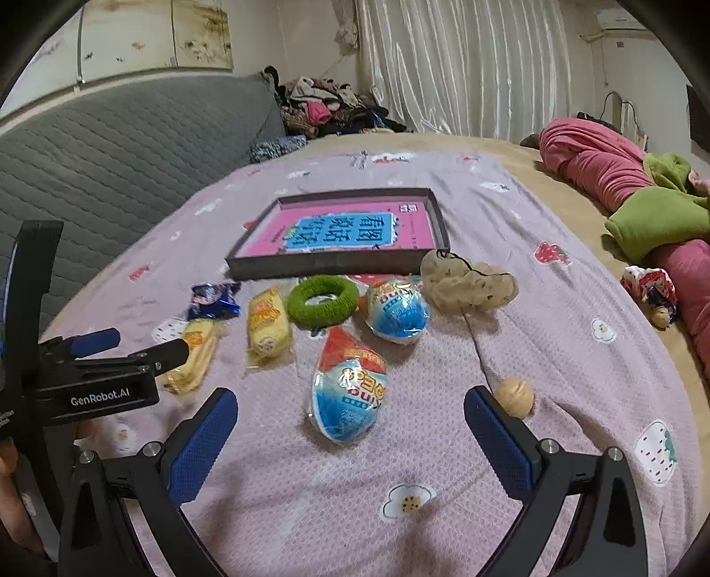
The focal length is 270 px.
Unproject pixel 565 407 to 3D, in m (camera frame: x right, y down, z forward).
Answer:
(0.167, 0.076, 0.155)

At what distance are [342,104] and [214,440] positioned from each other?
214.8 centimetres

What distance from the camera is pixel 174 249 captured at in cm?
46.3

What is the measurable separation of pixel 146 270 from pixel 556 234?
2.454 ft

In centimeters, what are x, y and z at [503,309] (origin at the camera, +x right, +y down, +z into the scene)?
(15.4, -0.1, 24.8)

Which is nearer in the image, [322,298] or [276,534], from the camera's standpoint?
[276,534]

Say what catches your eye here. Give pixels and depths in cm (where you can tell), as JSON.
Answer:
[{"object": "small nut", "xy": [514, 396], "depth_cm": 16.4}, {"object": "foil-wrapped egg", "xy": [349, 391], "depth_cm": 15.6}, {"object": "green ring", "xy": [323, 301]}]

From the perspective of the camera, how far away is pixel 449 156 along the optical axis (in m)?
0.76

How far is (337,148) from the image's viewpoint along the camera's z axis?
1.12m

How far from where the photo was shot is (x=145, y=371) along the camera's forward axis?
11.5 cm

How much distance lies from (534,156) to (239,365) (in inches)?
57.57

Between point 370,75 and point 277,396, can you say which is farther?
point 370,75

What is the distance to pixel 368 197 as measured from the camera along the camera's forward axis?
0.49m

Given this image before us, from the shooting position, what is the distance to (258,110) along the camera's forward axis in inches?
46.90

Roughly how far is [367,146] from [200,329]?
1135mm

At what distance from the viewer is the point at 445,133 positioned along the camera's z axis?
2006 mm

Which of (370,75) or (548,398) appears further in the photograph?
(370,75)

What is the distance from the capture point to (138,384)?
0.11 meters
